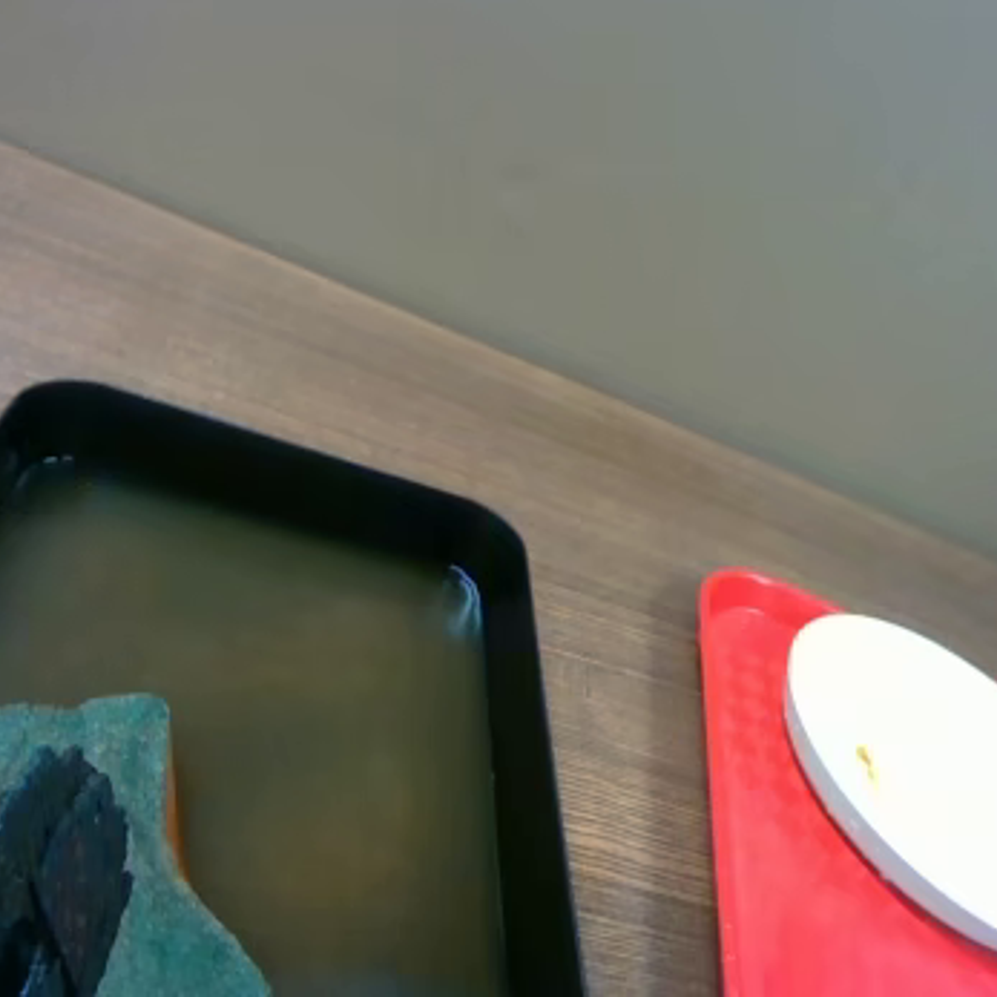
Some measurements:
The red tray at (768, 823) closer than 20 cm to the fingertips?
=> No
